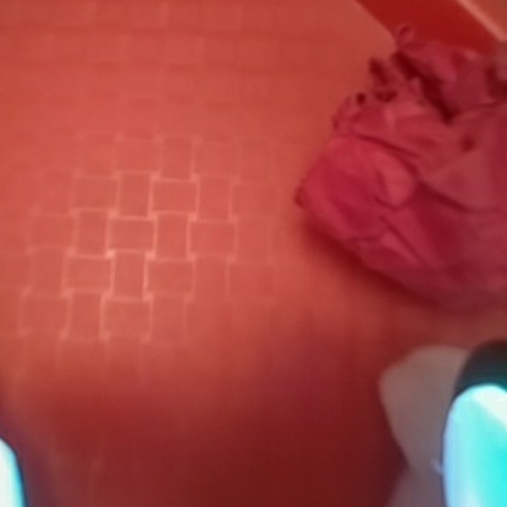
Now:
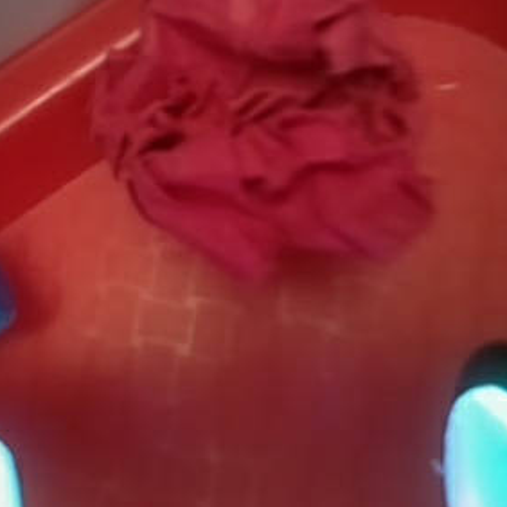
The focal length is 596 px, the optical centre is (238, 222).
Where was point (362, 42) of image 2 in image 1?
moved
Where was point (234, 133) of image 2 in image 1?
moved
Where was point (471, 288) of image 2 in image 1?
out of view
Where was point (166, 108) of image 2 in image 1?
moved
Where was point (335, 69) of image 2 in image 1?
moved
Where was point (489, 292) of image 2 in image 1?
out of view
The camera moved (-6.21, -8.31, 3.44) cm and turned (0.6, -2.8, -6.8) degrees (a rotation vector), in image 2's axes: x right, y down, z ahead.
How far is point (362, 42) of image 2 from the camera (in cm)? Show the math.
Match in image 1: it moved, so can't triangulate
Depth by eye ≈ 7.1 cm
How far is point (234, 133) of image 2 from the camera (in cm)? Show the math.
Match in image 1: it moved, so can't triangulate
Depth by eye ≈ 7.0 cm
